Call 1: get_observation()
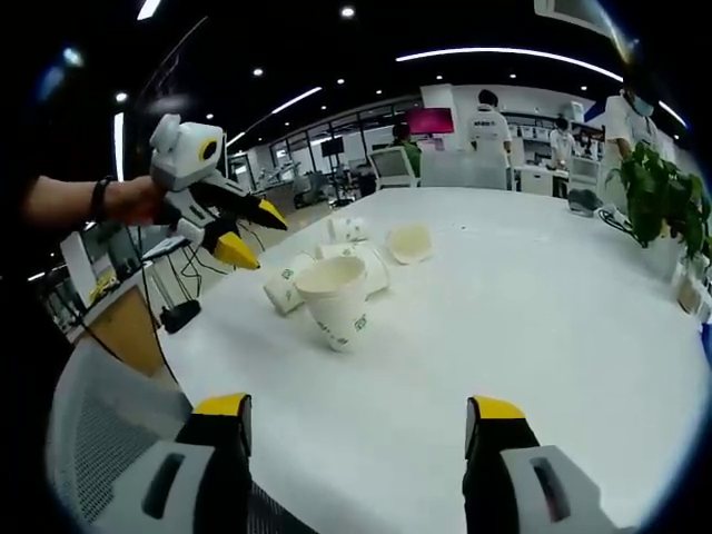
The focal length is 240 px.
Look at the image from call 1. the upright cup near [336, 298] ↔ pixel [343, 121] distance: 5.85 m.
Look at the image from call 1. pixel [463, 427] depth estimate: 0.16 m.
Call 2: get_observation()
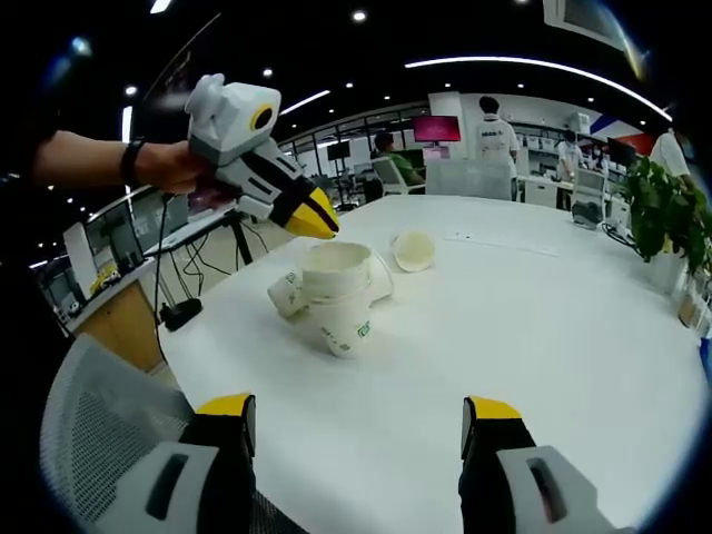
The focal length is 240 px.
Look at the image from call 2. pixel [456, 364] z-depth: 0.23 m.
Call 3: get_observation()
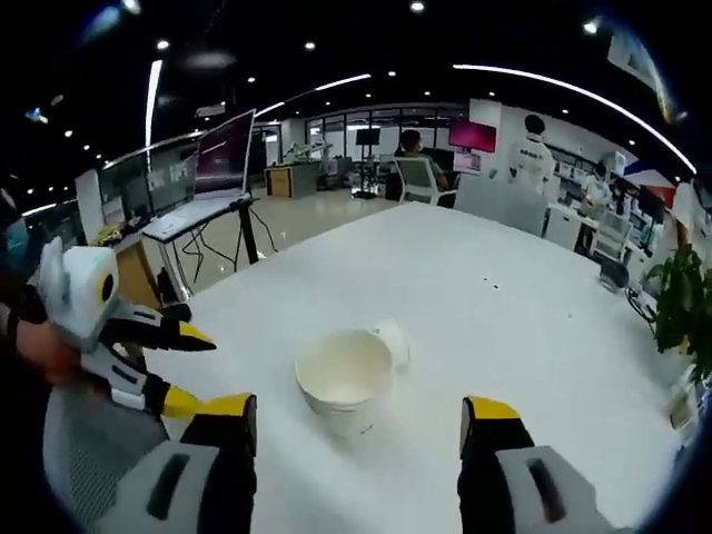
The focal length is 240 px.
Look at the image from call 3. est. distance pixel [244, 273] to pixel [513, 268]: 0.69 m.
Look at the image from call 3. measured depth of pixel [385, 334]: 0.26 m.
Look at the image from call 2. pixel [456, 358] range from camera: 0.23 m.
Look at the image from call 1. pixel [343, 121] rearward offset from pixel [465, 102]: 1.43 m.
